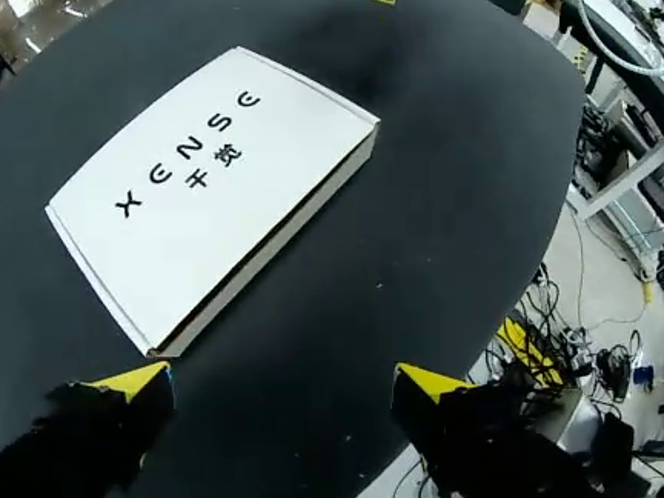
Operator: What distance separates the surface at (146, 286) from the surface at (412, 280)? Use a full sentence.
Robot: The straight-line distance between the surface at (146, 286) and the surface at (412, 280) is 160 millimeters.
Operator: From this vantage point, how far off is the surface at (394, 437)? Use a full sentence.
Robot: The camera's distance to the surface at (394, 437) comes out to 171 millimeters.
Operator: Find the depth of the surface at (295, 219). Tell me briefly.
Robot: The surface at (295, 219) sits 189 millimeters from the camera.
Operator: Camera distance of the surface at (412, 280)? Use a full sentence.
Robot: Relative to the camera, the surface at (412, 280) sits at a depth of 206 millimeters.
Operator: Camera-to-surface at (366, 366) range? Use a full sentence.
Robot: The distance between the lens and the surface at (366, 366) is 185 millimeters.
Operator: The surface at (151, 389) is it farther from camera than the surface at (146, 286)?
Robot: no
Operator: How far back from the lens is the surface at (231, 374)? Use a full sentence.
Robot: Along the camera's viewing axis, the surface at (231, 374) is 175 millimeters out.
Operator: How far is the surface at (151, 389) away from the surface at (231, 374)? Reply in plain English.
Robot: Straight-line distance, the surface at (151, 389) to the surface at (231, 374): 96 millimeters.
